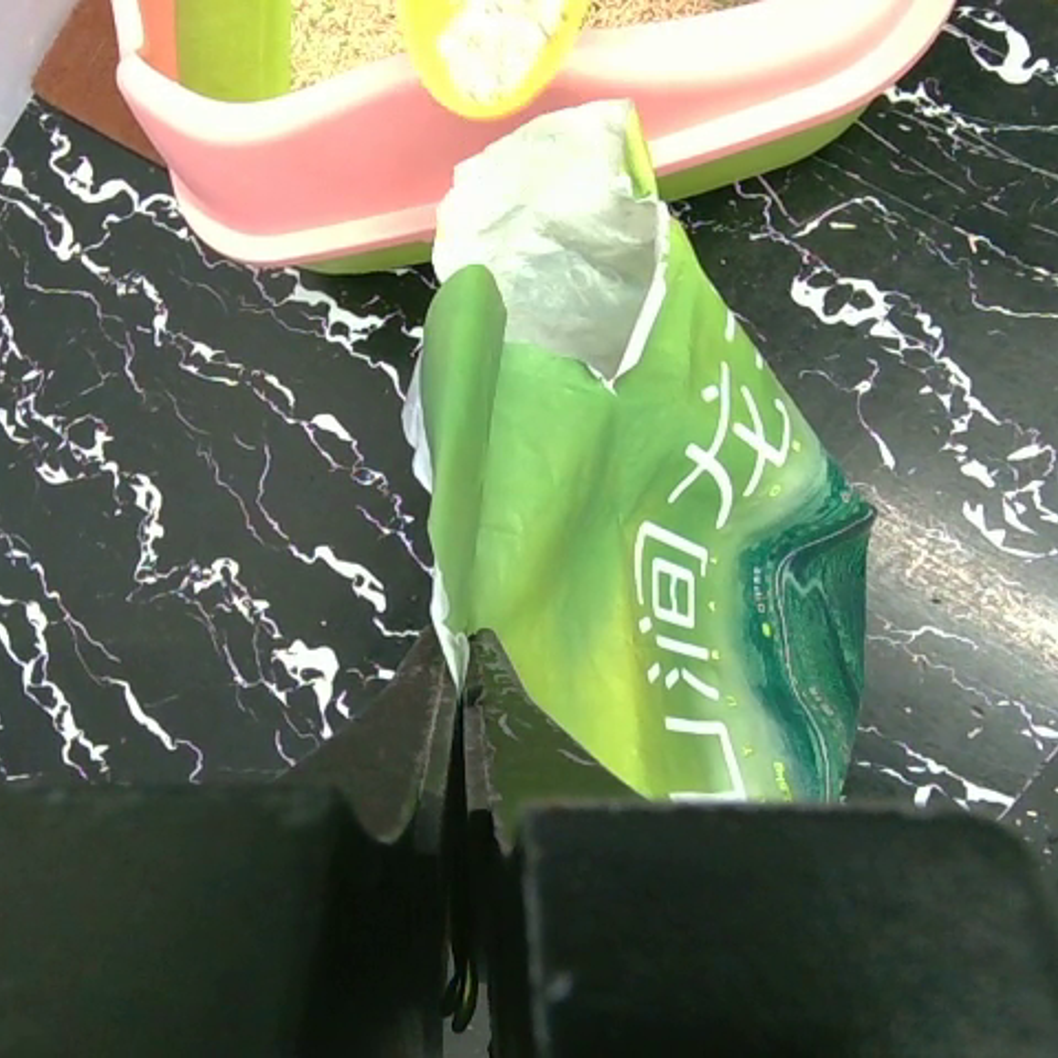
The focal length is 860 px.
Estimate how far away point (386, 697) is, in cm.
10.8
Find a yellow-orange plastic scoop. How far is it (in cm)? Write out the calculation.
Pixel: (483, 56)
Opposite edges: (411, 59), (565, 59)
Apparent size = 565 − 411 = 154 px
Real size ≈ 3.9 cm
Depth = focal length × real size / apparent size = 860 × 3.9 / 154 = 21.8 cm
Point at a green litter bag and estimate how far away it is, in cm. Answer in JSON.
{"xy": [646, 519], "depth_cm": 21.7}
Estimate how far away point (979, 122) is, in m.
0.383
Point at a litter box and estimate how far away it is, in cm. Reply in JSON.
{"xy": [322, 177], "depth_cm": 35.9}
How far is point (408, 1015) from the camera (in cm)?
6.9
